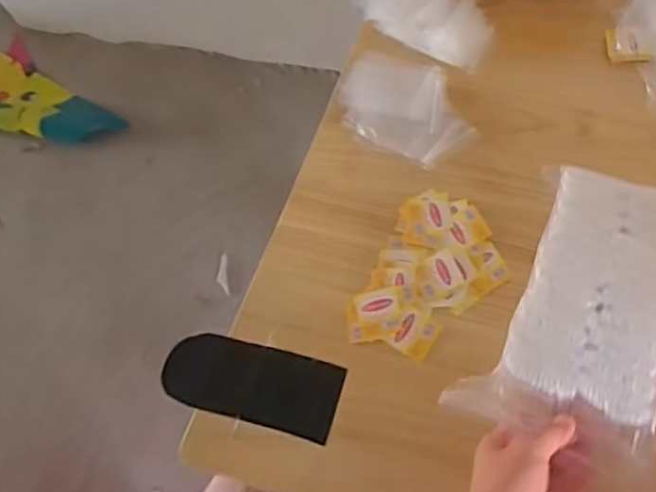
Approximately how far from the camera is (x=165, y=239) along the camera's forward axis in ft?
4.174

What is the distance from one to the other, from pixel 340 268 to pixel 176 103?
87.4 cm

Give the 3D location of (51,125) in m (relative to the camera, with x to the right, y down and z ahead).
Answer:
(-0.552, -0.260, 1.418)

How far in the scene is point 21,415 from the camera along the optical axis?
4.231ft

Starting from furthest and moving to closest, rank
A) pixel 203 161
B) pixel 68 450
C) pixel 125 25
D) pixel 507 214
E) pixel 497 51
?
1. pixel 125 25
2. pixel 203 161
3. pixel 68 450
4. pixel 497 51
5. pixel 507 214

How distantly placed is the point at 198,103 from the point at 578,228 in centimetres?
101.8

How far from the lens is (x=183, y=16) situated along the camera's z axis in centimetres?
146.6

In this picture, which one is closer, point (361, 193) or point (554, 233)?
point (554, 233)

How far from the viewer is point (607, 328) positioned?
0.481 meters

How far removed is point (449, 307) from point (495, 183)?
0.140 meters

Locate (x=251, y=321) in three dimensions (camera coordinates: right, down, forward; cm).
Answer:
(-6.5, 6.5, 63.8)

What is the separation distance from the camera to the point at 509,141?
65.1 cm

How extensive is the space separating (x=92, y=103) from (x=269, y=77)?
0.376 metres

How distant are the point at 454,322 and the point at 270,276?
184 millimetres

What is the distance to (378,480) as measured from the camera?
692mm

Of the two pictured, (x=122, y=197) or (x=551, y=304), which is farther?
(x=122, y=197)

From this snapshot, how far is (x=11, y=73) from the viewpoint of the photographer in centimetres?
146.5

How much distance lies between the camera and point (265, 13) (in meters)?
1.471

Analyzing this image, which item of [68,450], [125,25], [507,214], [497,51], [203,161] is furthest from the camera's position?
[125,25]

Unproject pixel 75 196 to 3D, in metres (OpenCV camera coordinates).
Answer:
(-0.476, -0.111, 1.366)

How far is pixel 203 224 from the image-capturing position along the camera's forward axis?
50.03 inches

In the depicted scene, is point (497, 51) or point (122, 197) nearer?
point (497, 51)

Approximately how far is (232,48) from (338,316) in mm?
1053
